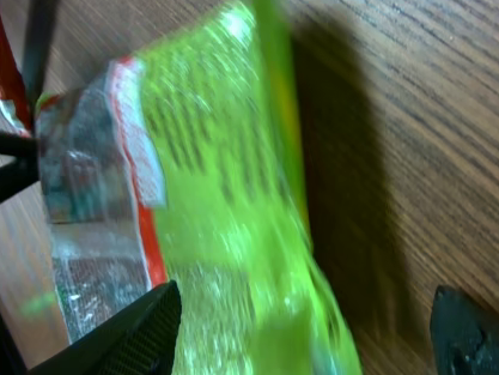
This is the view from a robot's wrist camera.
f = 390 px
What lateral and vertical jog brings the TCP onto the line toward the long red snack packet? 0.162 m left, then 0.013 m up
how much further does the gripper need to advance to be level with the long red snack packet around 0.132 m
